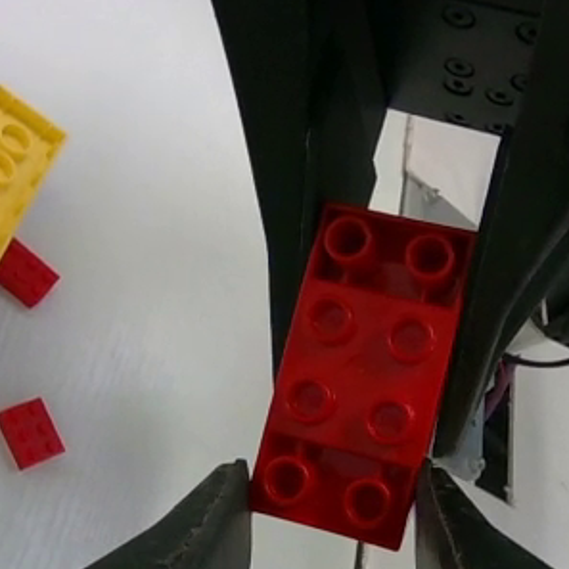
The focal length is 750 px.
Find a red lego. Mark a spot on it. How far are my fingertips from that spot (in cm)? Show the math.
Where the fingertips would meet: at (333, 485), depth ≈ 14.9 cm
Red lego: at (380, 305), depth ≈ 14.6 cm
Forward = object depth − fingertip depth = 14.6 − 14.9 = -0.3 cm
Right of the fingertips ≈ 0.9 cm
Down from the fingertips ≈ -3.5 cm
Total distance = √(forward² + right² + down²) = √((-0.3)² + 0.9² + (-3.5)²) = 3.6 cm
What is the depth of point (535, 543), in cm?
52.1
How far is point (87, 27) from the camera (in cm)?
36.5
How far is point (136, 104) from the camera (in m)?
0.38
